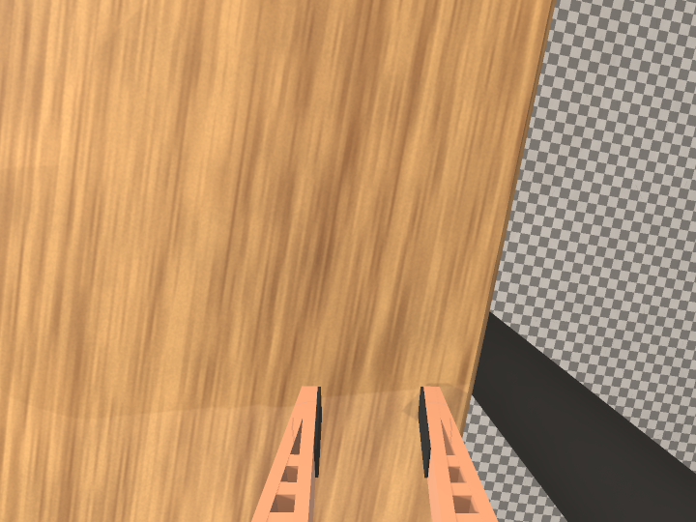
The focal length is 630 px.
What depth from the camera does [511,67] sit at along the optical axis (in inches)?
6.49

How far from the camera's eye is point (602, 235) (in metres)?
1.082

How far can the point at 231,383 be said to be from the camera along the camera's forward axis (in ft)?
0.565

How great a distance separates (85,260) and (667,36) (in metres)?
1.117

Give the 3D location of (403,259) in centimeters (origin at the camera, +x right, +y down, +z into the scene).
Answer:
(1.5, 0.0, 17.1)

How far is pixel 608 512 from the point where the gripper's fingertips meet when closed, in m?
0.325

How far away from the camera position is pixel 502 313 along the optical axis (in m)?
1.090

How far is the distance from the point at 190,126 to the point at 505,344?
1.898 feet

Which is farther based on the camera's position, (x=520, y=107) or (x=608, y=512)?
(x=608, y=512)

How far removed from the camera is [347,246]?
0.554ft

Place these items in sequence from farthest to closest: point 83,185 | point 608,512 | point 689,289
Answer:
point 689,289
point 608,512
point 83,185

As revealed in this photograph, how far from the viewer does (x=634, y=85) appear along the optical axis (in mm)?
1044

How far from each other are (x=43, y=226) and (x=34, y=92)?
0.033 metres

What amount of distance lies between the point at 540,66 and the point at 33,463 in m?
0.173

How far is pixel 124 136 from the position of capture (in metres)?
0.159

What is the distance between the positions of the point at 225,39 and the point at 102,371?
92 mm

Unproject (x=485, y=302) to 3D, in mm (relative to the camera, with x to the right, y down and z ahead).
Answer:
(38, 11, 175)

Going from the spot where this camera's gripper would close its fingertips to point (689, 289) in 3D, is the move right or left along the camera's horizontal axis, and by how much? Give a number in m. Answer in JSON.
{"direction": "right", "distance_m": 0.598}

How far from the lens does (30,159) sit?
0.158m

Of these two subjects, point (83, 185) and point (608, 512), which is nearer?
point (83, 185)

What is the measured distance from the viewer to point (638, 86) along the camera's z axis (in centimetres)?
104.5

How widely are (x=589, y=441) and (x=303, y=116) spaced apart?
39.7 centimetres

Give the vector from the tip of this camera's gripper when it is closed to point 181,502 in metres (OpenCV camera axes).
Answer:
(-0.052, 0.033, 0.021)

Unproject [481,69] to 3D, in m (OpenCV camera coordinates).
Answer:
(0.035, -0.050, 0.164)

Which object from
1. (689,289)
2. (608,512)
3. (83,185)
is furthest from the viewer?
(689,289)

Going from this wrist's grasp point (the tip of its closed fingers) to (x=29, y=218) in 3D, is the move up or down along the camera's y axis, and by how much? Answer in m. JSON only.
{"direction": "up", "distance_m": 0.045}
